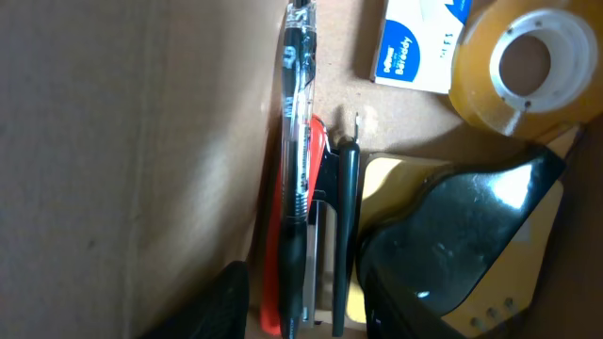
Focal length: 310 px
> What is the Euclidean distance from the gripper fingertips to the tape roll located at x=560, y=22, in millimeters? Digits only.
130
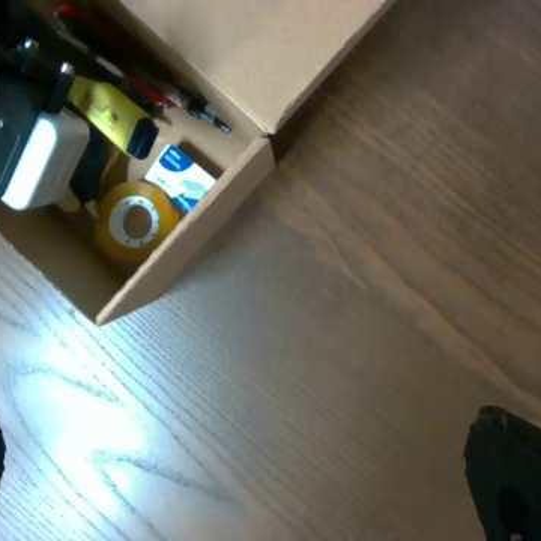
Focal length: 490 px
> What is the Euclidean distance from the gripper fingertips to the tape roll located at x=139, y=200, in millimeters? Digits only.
257
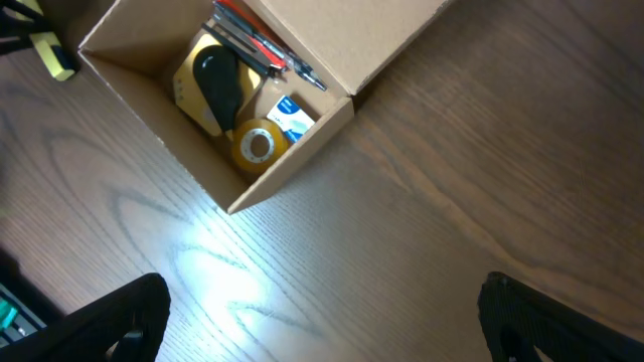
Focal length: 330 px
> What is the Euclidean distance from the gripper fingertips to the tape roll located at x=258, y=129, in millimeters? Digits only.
259
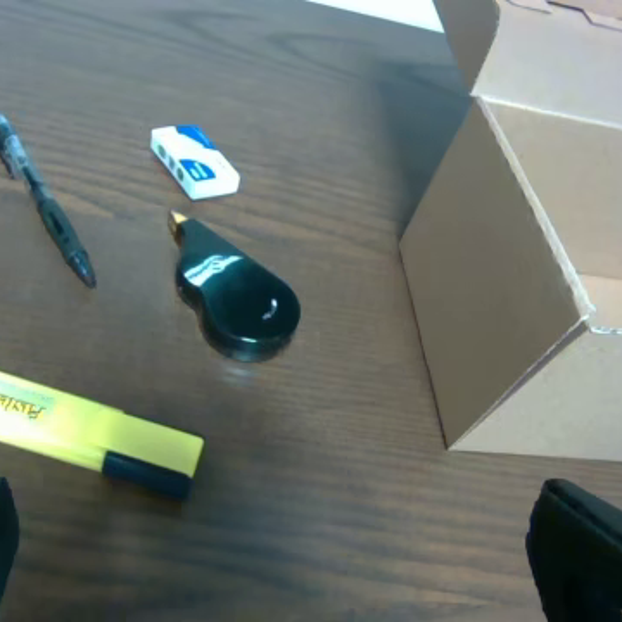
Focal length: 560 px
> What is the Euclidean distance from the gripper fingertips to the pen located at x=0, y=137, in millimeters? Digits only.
290
